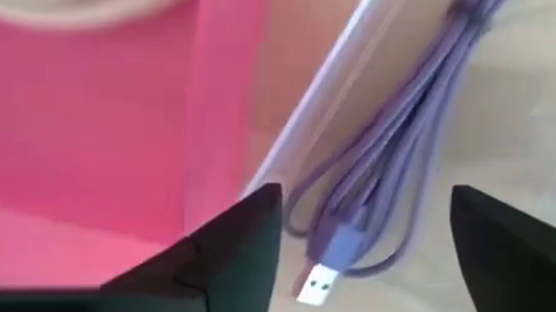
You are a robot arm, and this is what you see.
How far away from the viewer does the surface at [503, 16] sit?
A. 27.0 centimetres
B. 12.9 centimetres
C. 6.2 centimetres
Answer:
B.
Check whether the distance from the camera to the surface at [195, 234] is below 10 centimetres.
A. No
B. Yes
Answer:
B.
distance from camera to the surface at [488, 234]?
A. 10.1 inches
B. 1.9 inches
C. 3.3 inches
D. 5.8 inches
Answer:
C.
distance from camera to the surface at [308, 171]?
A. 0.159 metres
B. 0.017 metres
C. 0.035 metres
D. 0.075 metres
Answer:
A.
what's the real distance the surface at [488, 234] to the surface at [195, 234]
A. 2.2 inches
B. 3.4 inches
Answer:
A.
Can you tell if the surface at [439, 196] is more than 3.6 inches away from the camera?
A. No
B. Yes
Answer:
B.
